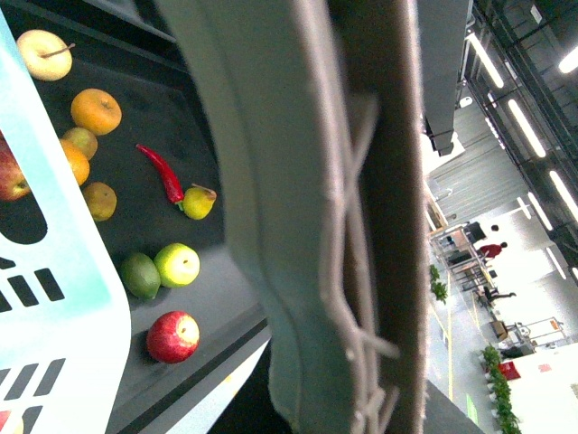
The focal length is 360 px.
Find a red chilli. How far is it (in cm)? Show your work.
Pixel: (173, 189)
Edges: (147, 147), (182, 202)
Span in pixels = √((182 - 147)² + (202 - 147)²) = 65 px
Real span ≈ 13.0 cm
Distance = focal length × real span / span in pixels = 360 × 13.0 / 65 = 72.0 cm
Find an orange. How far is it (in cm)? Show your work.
Pixel: (95, 110)
Edges: (87, 129), (106, 92)
Span in pixels = √((106 - 87)² + (129 - 92)²) = 42 px
Real span ≈ 7.3 cm
Distance = focal length × real span / span in pixels = 360 × 7.3 / 42 = 62.6 cm
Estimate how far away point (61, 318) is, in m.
0.216
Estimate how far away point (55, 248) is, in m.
0.201
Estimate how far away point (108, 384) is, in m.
0.201
